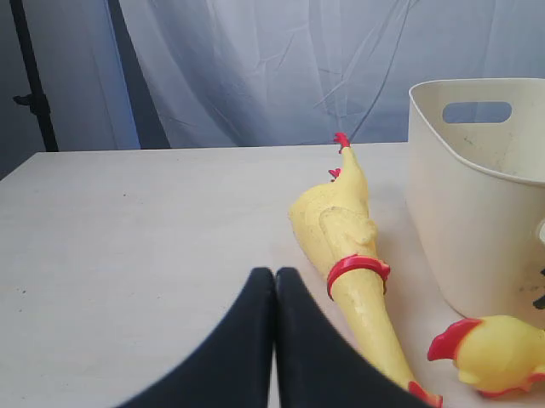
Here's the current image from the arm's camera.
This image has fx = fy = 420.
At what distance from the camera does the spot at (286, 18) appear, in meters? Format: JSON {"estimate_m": 0.734}
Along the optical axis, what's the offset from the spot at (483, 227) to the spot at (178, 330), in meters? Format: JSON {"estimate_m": 0.048}
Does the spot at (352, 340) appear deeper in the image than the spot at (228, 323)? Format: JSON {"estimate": true}
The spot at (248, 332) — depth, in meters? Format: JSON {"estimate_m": 0.082}
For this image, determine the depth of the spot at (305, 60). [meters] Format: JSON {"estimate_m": 0.770}
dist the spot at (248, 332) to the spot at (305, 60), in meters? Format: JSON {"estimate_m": 0.737}
